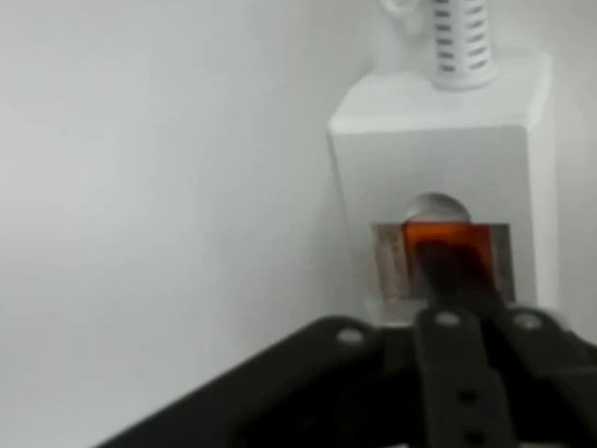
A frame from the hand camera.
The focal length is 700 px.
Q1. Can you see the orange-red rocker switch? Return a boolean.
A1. True

